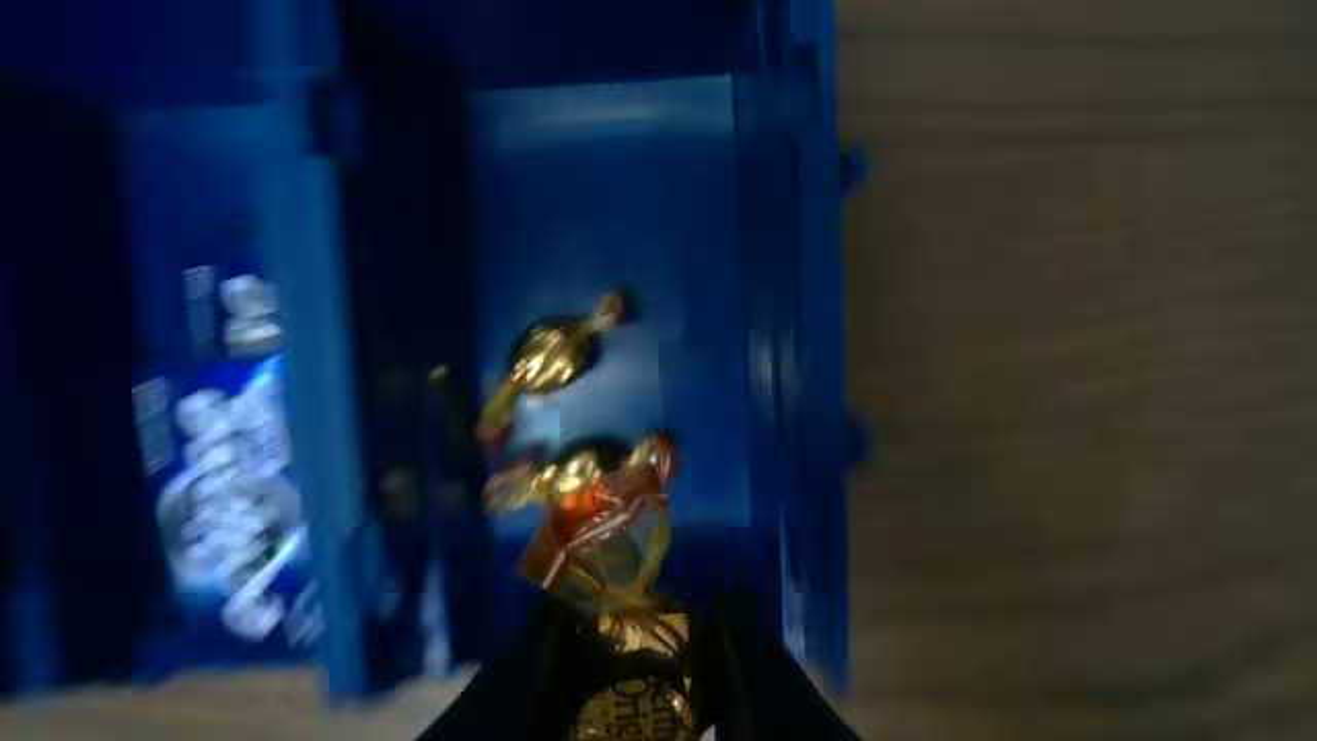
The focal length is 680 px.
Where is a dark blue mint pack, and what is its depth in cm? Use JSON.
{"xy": [235, 616], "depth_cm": 15.9}
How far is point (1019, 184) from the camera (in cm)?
20.4
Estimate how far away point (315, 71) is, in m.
0.121
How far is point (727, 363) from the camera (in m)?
0.202
